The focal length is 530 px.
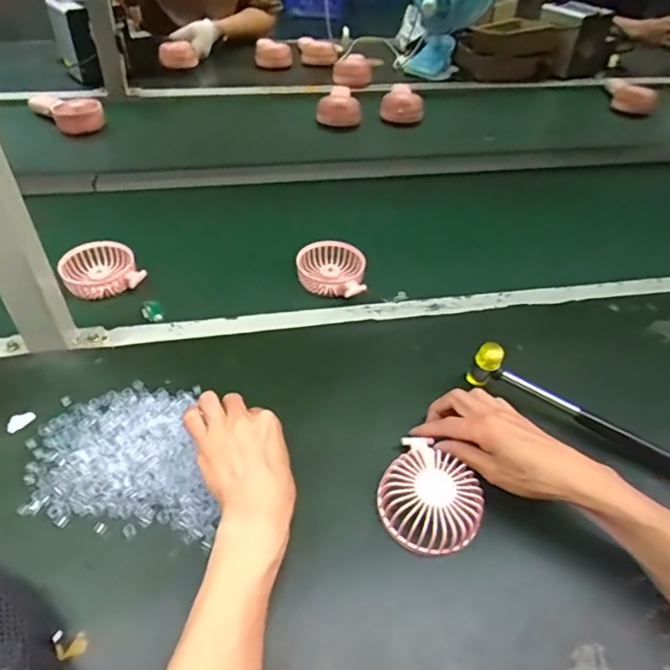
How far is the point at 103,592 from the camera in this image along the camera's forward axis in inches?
16.11

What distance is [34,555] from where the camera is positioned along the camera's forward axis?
42.1 cm

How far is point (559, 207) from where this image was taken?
97.3cm

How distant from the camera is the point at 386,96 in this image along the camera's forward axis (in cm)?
114.3

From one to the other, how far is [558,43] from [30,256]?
52.45 inches

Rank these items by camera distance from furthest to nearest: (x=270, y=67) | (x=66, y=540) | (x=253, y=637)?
(x=270, y=67), (x=66, y=540), (x=253, y=637)

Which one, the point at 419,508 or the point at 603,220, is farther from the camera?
the point at 603,220

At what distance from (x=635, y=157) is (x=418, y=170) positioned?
437 millimetres

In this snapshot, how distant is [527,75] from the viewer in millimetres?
1515

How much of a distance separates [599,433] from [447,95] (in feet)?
3.510

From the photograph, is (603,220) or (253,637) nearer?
(253,637)

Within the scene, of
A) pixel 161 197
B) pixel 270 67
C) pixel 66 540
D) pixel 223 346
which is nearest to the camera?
pixel 66 540

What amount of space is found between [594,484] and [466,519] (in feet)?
0.341

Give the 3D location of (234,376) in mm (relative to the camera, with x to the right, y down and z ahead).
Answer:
(-107, 44, 561)

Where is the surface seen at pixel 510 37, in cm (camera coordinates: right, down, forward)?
(43.3, -73.4, 131.1)

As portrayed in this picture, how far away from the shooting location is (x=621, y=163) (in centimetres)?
100.6

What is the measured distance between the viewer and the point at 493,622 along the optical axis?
53.5 cm

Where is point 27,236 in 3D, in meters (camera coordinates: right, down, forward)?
(-0.287, -0.092, 0.497)

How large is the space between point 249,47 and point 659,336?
1.192 metres

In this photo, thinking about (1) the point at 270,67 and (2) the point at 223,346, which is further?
(1) the point at 270,67

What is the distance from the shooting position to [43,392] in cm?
53.1

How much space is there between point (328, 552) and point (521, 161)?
0.753 metres

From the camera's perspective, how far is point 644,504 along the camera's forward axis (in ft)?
1.358
